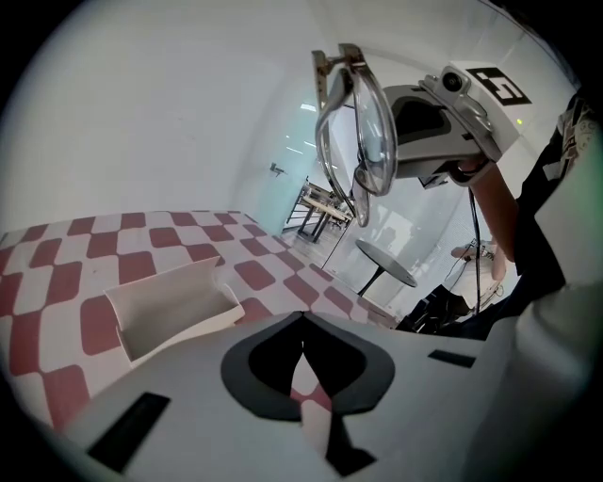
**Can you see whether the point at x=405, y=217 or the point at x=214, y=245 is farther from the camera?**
The point at x=405, y=217

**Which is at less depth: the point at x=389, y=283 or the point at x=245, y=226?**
The point at x=245, y=226

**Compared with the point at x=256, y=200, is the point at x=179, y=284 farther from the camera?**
No

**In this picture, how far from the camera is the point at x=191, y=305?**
6.5in

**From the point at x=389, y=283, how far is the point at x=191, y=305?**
88.9in

